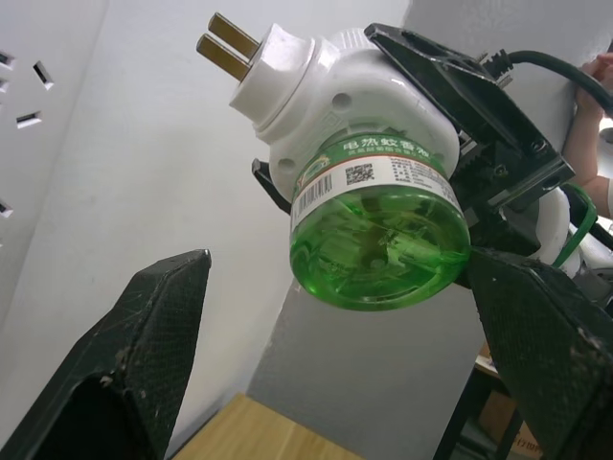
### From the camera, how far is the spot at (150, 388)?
6.6 centimetres

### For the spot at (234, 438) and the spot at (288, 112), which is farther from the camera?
the spot at (234, 438)

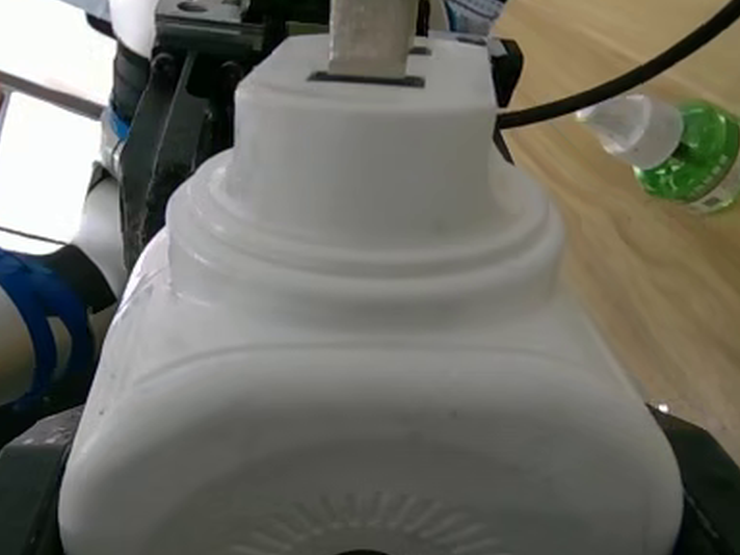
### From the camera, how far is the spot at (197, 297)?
6.6 centimetres

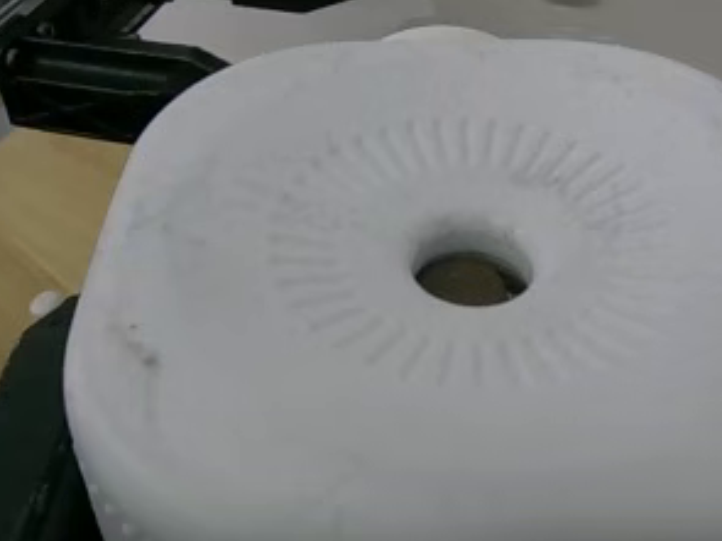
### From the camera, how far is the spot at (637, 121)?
7.8 centimetres

